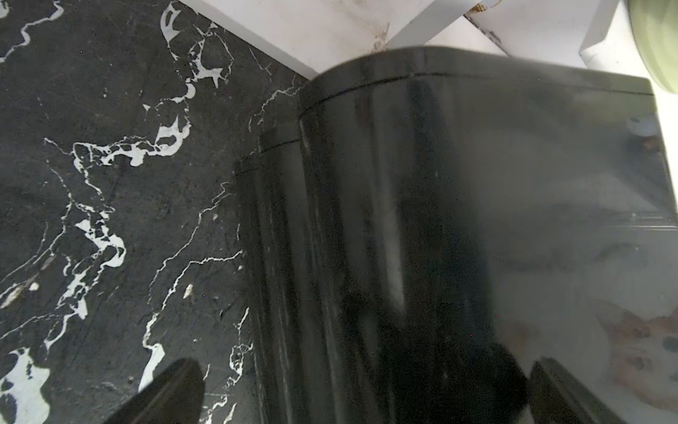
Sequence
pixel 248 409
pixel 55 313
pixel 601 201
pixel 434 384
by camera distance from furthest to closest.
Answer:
1. pixel 248 409
2. pixel 55 313
3. pixel 601 201
4. pixel 434 384

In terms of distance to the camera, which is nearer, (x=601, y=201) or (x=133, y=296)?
(x=601, y=201)

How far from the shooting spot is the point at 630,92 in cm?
13.4

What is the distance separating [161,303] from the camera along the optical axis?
0.23 m

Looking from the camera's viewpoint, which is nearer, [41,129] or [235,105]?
[41,129]

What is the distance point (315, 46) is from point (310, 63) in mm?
14

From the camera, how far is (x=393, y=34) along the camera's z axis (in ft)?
0.94

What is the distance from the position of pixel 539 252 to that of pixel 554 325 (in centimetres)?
2.1

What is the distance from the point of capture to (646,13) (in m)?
0.19

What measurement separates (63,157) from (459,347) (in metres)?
0.23

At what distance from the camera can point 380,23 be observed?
29.1 centimetres

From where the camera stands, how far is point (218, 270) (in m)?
0.24

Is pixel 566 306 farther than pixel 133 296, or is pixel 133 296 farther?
pixel 133 296

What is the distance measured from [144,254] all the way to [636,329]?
0.25 m

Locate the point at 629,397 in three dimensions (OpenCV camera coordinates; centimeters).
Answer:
(9.9, 5.9, 11.5)

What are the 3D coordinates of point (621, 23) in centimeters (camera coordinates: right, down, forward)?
(18.0, -11.2, 19.8)

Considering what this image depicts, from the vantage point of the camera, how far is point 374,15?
289mm

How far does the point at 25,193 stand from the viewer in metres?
0.20

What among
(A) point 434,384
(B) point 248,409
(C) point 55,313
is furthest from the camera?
(B) point 248,409

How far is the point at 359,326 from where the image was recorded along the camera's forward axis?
9.6 centimetres

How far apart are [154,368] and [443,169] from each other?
8.36 inches

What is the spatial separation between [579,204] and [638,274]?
0.04 meters

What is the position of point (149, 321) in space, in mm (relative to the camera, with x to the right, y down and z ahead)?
(-112, 60, 222)
